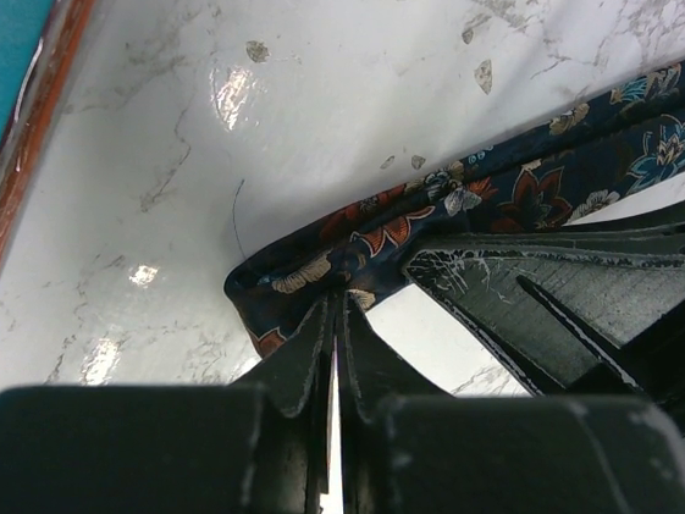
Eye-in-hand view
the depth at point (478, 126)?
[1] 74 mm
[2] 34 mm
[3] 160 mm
[3] 160 mm
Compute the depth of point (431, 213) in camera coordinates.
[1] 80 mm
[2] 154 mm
[2] 154 mm
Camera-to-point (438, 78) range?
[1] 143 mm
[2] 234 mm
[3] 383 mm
[1] 143 mm
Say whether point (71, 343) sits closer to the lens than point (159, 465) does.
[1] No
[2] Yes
[1] No
